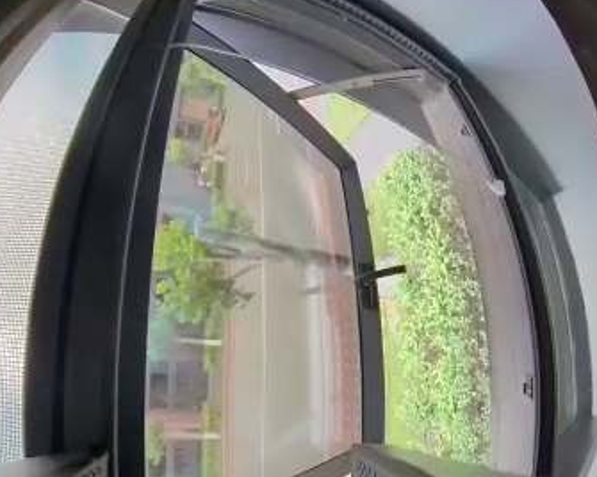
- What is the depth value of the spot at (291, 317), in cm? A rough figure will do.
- Its depth is about 46 centimeters.
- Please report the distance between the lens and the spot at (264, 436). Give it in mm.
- That's 318 millimeters.
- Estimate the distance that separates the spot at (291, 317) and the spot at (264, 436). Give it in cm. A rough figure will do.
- Just about 21 centimeters.
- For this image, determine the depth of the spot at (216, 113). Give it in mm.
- It's roughly 438 millimeters from the lens.
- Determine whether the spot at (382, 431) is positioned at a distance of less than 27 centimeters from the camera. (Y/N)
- N
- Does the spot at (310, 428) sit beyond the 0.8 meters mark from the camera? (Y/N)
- N
